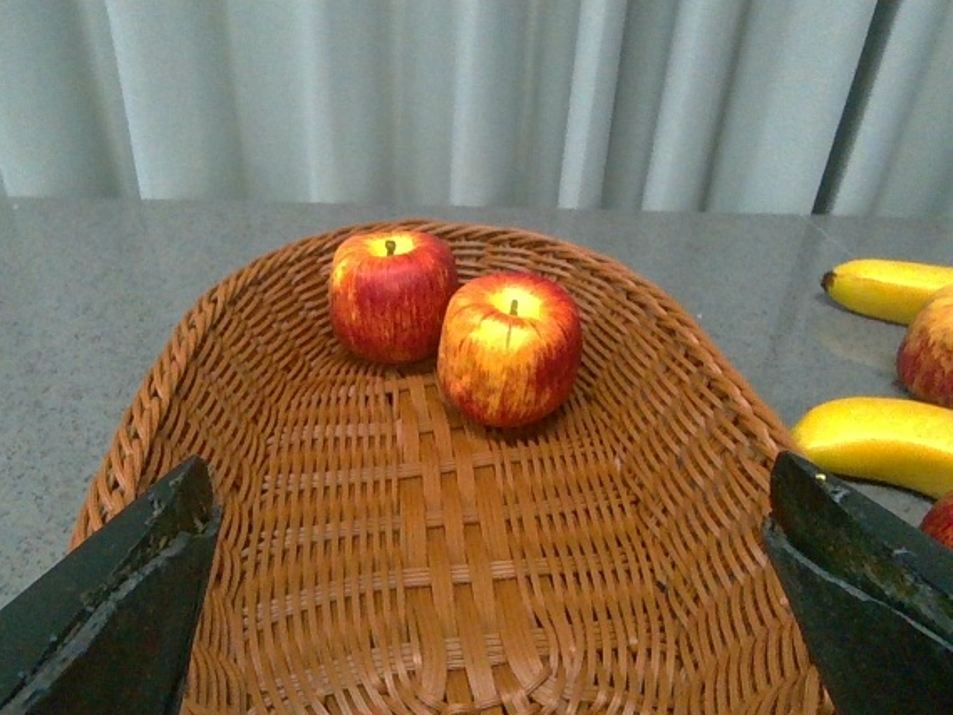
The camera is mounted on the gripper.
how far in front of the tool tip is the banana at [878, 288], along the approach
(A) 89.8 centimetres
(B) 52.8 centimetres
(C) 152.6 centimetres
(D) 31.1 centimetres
D
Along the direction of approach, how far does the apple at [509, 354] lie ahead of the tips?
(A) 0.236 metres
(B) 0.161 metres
B
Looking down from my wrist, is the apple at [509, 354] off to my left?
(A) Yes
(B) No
B
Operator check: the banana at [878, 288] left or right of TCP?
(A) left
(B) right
B
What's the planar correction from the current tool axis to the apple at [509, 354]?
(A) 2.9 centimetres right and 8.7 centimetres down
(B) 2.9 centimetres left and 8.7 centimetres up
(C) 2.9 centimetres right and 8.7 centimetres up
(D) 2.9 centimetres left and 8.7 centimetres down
A
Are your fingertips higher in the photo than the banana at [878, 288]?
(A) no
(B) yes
A
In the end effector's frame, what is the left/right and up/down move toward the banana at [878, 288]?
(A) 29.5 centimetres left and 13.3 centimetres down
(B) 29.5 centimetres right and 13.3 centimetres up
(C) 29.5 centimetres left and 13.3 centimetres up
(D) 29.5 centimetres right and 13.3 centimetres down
D
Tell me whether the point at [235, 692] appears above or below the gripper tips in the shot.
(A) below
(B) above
A
